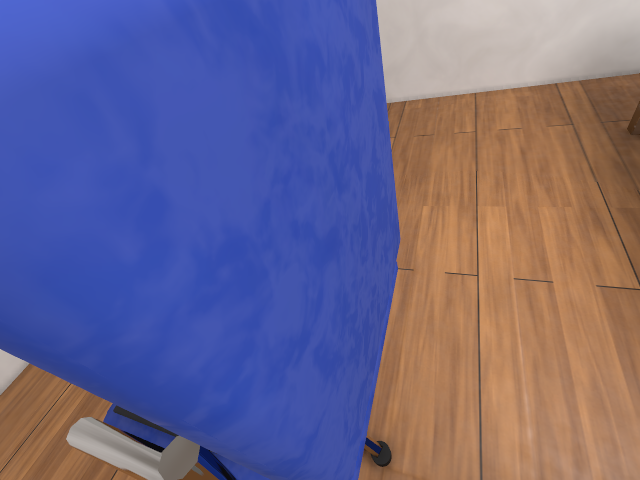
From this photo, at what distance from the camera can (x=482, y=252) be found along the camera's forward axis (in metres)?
1.378

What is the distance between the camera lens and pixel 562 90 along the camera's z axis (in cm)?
213.7

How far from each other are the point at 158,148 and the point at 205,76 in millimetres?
42

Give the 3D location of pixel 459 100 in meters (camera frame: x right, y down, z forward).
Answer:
(1.075, -1.075, 2.401)

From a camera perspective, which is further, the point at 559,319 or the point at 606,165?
the point at 606,165

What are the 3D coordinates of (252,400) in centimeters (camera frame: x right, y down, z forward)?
(-4.0, 9.4, 18.3)

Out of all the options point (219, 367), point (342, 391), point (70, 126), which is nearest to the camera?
point (70, 126)

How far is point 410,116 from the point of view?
2.418 metres

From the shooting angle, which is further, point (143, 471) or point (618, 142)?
point (618, 142)

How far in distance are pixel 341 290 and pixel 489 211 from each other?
1479mm

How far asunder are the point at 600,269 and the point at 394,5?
6.866 feet

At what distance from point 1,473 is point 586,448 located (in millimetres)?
2034

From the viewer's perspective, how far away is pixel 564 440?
2.865ft

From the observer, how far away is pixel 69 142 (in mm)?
87

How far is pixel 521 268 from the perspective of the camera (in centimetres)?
127.6

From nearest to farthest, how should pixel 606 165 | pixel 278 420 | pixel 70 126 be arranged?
pixel 70 126, pixel 278 420, pixel 606 165

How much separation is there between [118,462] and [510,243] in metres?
1.493

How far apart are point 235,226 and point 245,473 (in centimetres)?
54.6

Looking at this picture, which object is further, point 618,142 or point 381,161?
point 618,142

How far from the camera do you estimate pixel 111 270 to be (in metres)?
0.102

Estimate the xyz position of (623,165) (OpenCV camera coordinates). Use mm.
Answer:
(1488, -365, 1527)

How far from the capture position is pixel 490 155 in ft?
6.031

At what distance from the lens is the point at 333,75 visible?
265 mm
